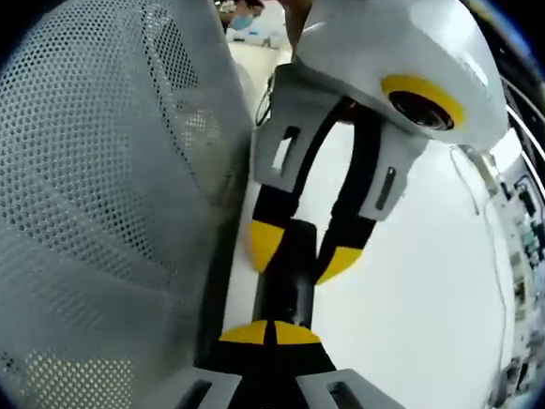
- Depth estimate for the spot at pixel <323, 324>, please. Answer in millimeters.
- 135 millimeters
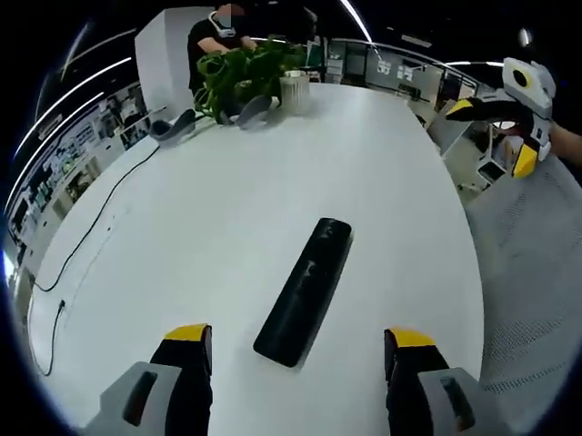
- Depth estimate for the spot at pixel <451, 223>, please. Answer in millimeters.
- 219 millimeters
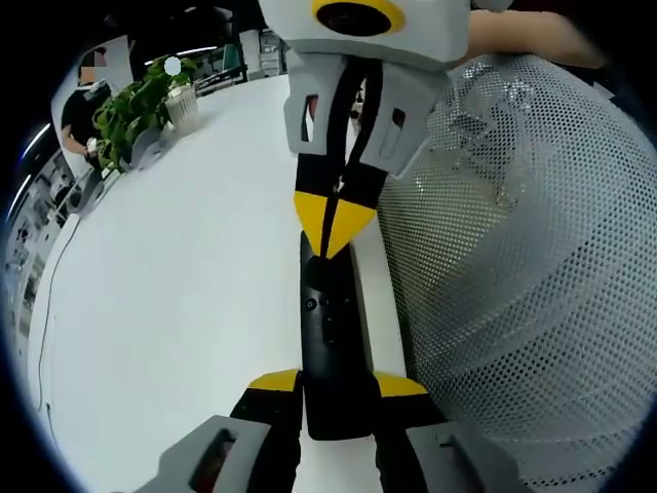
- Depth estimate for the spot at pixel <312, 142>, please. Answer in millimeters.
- 102 millimeters
